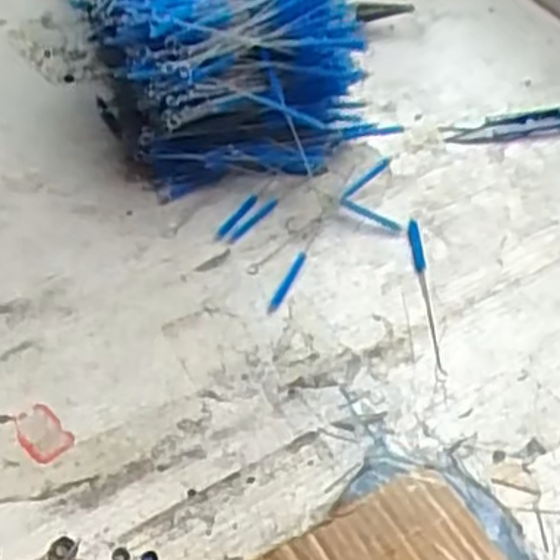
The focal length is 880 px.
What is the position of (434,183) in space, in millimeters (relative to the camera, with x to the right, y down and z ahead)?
(108, -67, 622)

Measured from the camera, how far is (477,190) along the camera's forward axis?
2.030ft

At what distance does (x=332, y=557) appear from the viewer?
1.401 ft

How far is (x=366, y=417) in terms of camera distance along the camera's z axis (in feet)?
1.60

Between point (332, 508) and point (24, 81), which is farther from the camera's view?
point (24, 81)

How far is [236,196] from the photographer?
615mm

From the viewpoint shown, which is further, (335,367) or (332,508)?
(335,367)

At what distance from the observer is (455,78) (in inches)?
27.97

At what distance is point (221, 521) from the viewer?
0.45 m

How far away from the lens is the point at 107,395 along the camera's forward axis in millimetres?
499

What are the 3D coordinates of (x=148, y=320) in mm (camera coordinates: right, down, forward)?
(-80, 25, 536)

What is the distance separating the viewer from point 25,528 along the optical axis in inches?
17.45

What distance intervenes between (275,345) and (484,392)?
0.408 ft

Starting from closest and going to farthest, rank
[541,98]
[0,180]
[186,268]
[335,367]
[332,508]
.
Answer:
1. [332,508]
2. [335,367]
3. [186,268]
4. [0,180]
5. [541,98]

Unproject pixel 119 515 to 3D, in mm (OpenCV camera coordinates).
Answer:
(-83, 121, 448)

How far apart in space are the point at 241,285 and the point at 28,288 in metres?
0.13

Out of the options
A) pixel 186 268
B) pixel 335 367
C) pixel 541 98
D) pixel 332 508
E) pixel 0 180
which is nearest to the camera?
pixel 332 508

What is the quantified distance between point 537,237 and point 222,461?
10.50 inches

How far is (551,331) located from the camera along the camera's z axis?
0.53 m

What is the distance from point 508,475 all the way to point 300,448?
112 millimetres

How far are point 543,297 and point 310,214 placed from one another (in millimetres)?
160

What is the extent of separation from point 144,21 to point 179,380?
240mm

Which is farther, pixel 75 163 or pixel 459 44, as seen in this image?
pixel 459 44
